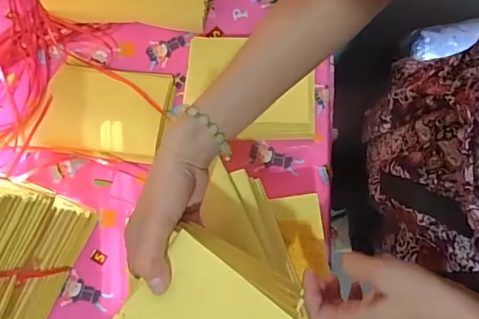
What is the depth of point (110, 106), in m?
0.63
